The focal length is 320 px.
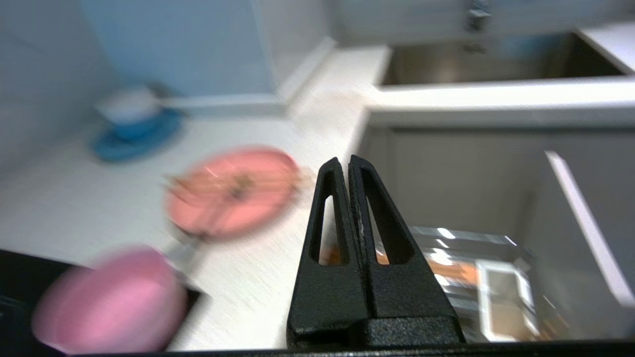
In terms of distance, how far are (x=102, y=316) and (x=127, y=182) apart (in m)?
0.306

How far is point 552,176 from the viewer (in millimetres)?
551

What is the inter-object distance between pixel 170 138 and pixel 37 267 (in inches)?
13.90

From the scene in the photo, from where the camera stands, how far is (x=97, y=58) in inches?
30.56

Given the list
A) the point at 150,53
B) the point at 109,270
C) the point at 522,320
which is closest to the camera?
the point at 109,270

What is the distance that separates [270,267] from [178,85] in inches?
22.43

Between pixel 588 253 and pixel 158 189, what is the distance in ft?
2.141

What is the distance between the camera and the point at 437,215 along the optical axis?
81.4 cm

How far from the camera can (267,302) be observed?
350 millimetres

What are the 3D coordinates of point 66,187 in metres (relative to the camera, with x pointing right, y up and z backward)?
(-0.477, -0.012, -0.612)

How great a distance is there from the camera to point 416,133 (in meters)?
0.689

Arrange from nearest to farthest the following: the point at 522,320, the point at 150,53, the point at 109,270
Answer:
1. the point at 109,270
2. the point at 522,320
3. the point at 150,53

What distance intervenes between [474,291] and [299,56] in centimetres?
64.6

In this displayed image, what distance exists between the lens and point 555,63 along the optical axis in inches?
35.45

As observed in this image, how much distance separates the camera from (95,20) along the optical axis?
71.3 centimetres

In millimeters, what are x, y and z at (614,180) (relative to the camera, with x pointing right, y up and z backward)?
(591, 2, -626)

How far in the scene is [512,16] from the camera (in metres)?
0.958

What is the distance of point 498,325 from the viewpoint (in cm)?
55.4

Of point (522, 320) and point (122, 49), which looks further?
point (122, 49)

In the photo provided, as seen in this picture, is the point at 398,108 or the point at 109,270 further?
the point at 398,108

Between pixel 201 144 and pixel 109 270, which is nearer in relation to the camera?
pixel 109 270

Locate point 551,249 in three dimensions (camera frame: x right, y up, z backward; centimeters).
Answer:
(39.1, -11.3, -52.6)

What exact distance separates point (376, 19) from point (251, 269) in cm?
101.2
